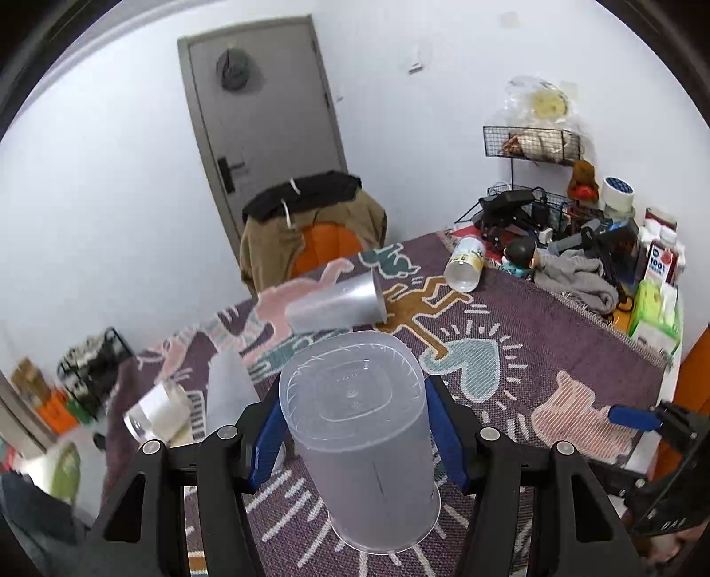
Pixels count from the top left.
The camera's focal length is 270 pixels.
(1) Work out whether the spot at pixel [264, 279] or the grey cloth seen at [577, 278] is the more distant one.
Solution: The spot at pixel [264, 279]
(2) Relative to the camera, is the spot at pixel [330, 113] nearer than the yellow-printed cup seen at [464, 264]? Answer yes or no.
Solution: No
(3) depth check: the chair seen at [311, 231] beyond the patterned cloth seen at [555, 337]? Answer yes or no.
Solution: Yes
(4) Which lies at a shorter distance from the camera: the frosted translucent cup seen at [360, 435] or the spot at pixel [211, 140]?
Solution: The frosted translucent cup seen at [360, 435]
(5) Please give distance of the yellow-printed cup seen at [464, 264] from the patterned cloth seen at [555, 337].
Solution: Approximately 8 inches
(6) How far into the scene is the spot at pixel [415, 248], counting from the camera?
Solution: Approximately 23 inches
